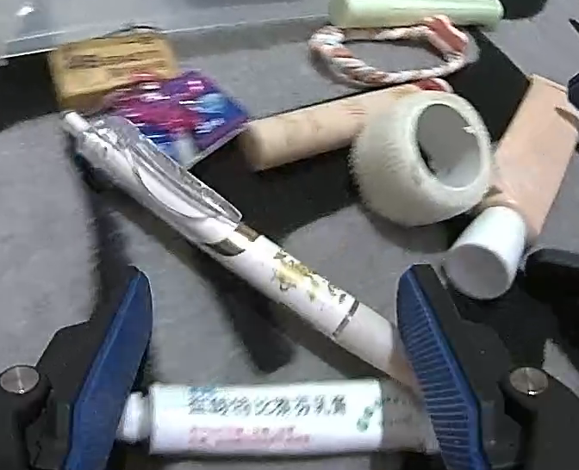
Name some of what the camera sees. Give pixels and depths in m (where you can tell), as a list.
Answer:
- white pen [229, 230]: 0.129 m
- tape roll [423, 161]
- small white ointment tube [268, 419]: 0.110 m
- green stick [414, 10]: 0.212 m

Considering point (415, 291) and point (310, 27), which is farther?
point (310, 27)

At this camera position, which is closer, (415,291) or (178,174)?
(415,291)

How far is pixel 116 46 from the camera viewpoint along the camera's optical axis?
0.525ft

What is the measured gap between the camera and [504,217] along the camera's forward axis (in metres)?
0.15

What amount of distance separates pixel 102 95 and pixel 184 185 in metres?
0.05

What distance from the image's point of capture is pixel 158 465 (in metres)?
0.11

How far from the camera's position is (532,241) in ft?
0.54

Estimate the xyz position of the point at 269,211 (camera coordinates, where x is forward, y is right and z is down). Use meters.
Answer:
(0.156, -0.006, -0.007)

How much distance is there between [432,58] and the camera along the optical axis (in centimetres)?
22.0

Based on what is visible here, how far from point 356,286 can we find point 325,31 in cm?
10.9

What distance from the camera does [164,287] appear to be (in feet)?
0.44

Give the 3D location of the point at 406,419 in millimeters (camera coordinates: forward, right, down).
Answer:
(119, 27, 45)

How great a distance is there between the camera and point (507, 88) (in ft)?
0.74

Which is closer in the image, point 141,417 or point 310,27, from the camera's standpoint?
point 141,417

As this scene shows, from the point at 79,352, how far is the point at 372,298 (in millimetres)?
86

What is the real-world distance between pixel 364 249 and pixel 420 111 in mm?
44

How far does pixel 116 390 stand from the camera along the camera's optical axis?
3.66 inches
